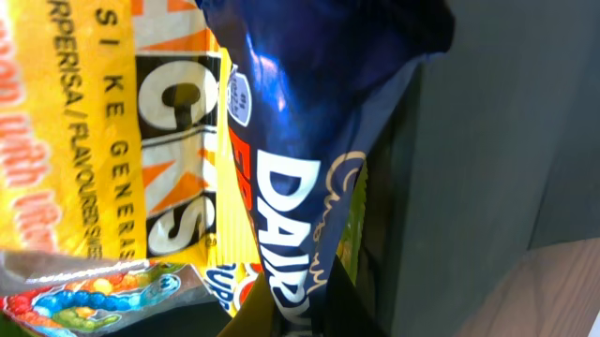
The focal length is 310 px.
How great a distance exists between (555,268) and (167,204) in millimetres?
306

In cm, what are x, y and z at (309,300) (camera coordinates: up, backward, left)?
(-2.9, -6.6, -0.3)

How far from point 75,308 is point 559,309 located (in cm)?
36.2

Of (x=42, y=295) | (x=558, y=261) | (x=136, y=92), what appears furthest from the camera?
(x=558, y=261)

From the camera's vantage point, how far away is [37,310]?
131 millimetres

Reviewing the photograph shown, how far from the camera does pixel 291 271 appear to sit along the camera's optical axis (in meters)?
0.060

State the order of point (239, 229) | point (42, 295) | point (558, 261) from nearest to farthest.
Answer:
point (239, 229), point (42, 295), point (558, 261)

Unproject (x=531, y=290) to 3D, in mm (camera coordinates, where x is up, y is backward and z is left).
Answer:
(-103, -250, -194)

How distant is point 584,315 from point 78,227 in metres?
0.397

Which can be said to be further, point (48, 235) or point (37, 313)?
point (37, 313)

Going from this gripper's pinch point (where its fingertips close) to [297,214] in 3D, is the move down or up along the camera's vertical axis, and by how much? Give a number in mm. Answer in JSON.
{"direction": "up", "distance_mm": 26}

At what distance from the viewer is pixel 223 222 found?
3.54 inches

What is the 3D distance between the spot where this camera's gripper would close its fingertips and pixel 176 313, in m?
0.113

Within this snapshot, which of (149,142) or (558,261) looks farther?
(558,261)

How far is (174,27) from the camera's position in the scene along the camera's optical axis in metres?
0.060

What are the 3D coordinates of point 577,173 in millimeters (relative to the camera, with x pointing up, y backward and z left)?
(-5, -213, -198)

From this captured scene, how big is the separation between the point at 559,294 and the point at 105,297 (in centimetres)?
34.0

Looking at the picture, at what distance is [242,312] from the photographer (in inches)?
2.52

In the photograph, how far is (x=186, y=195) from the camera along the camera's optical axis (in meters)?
0.081

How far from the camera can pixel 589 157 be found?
21.1cm

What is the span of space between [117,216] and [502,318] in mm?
309

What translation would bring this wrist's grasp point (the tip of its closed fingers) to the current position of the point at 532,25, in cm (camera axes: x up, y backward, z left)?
(11.0, -6.5, -12.4)

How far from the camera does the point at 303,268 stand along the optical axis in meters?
0.060

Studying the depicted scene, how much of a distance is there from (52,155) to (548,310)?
14.23 inches

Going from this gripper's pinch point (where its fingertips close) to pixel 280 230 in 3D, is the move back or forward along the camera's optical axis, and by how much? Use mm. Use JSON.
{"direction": "back", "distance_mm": 38}

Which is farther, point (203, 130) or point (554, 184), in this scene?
point (554, 184)

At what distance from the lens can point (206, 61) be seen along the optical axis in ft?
0.222
